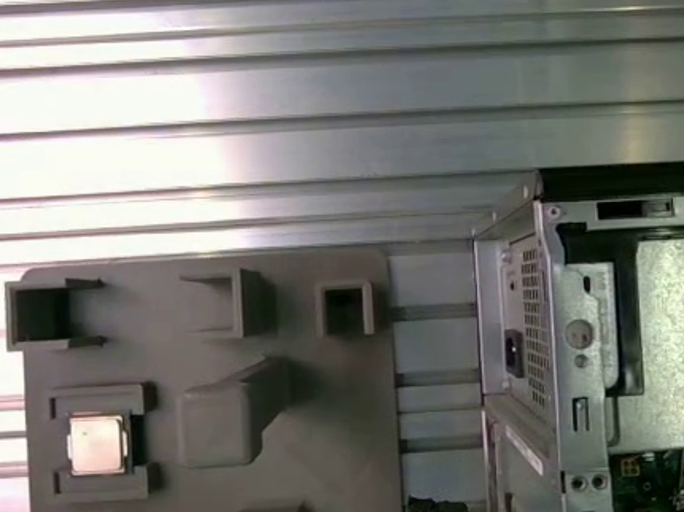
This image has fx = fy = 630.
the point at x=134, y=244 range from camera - 39.6 cm.
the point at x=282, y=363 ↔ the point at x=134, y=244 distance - 11.8 cm.
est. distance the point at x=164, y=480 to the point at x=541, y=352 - 24.6 cm.
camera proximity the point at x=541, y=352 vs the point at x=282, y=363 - The point at x=541, y=352.
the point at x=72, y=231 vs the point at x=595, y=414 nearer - The point at x=595, y=414.
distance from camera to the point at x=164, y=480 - 37.7 cm.
